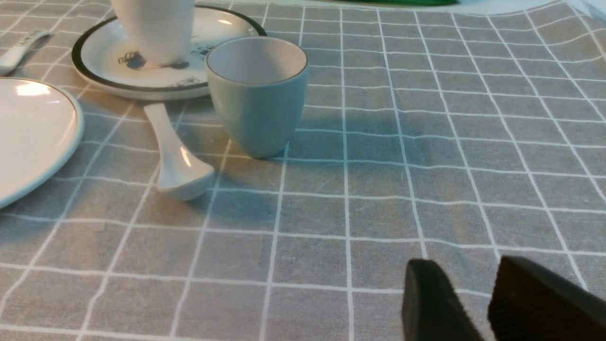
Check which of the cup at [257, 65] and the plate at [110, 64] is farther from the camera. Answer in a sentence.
Comparing how far the cup at [257, 65] and the plate at [110, 64] are from the camera, the farther is the plate.

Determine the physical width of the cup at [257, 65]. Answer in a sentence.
The width across the cup at [257, 65] works out to 6.7 cm.

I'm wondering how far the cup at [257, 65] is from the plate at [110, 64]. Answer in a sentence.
A straight line from the plate at [110, 64] to the cup at [257, 65] would be 18.2 cm long.

